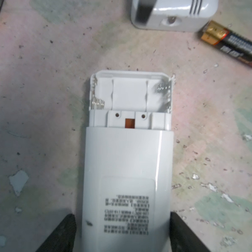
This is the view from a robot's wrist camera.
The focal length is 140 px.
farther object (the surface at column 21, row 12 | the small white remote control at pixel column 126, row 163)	the surface at column 21, row 12
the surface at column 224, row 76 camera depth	10.5 cm
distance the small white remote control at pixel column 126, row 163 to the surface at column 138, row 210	2.7 cm
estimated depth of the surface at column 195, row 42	10.7 cm
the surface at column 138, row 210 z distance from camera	8.2 cm
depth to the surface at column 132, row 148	8.6 cm
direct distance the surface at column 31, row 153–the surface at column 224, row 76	14.6 cm
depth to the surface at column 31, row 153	9.8 cm
